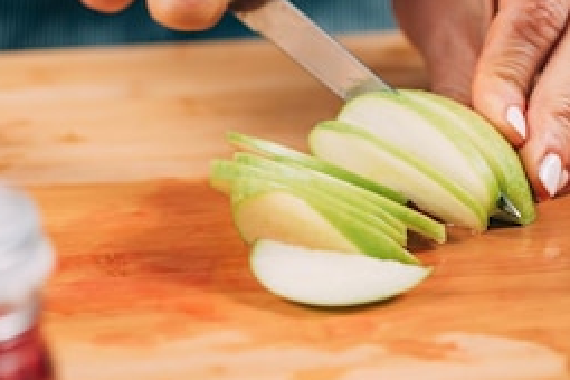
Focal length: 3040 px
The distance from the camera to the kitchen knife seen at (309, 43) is 97 cm.
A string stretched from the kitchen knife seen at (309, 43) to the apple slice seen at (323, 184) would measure 9 cm.
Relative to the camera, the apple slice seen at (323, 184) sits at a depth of 88 cm.
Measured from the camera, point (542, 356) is 83 cm away.
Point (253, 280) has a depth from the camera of 87 cm.
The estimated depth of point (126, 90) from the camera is 104 cm.
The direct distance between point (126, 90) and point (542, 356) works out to 26 cm.
